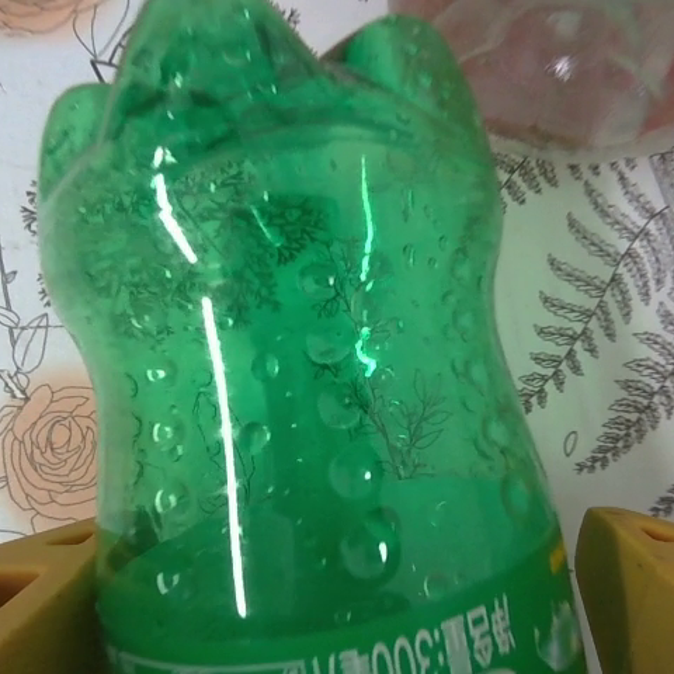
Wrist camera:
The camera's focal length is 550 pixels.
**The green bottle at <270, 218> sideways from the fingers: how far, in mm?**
left by 11 mm

